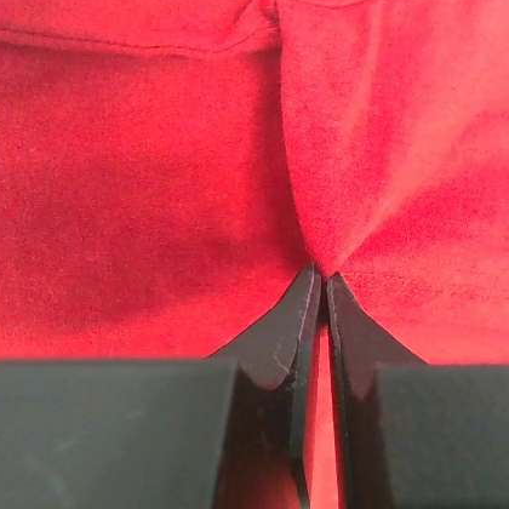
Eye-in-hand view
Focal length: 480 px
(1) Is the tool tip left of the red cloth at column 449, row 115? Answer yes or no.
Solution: Yes
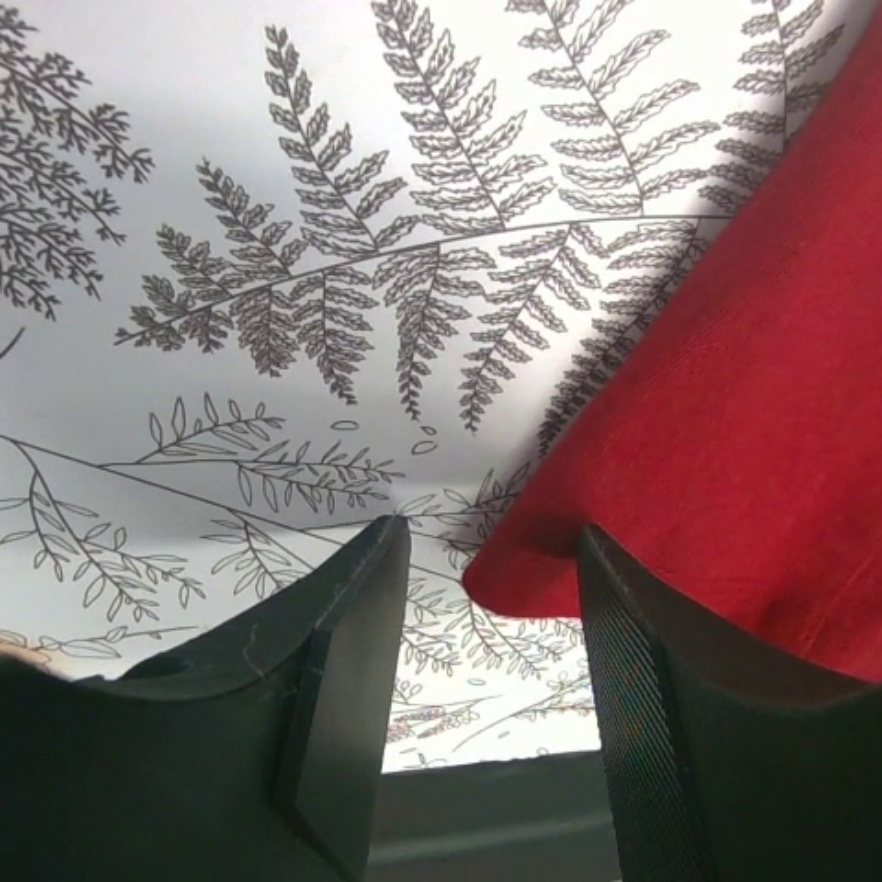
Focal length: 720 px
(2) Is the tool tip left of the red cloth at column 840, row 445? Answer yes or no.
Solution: Yes
